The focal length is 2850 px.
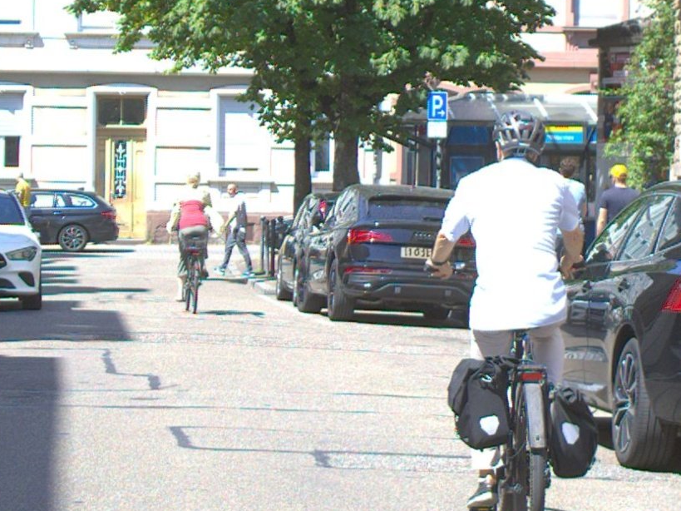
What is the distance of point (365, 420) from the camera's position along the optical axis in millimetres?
18483

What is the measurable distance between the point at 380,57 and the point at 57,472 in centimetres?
2908

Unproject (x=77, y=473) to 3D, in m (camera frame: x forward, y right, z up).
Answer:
(14.69, -1.36, -1.11)

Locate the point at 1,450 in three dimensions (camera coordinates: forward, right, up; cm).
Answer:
(1586, -189, -108)

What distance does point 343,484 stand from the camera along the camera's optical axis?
564 inches

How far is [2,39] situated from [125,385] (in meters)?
50.7

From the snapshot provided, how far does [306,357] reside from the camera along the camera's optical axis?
24954 mm

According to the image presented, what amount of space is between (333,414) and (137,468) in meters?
4.26

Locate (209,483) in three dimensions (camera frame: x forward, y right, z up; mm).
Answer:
(14352, -656, -1138)

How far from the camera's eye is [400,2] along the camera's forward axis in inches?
1705

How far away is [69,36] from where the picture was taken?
234 feet

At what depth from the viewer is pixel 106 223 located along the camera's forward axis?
66580 millimetres

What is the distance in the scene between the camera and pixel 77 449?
52.3ft

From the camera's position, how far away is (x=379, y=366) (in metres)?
24.1

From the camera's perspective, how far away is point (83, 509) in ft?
42.8
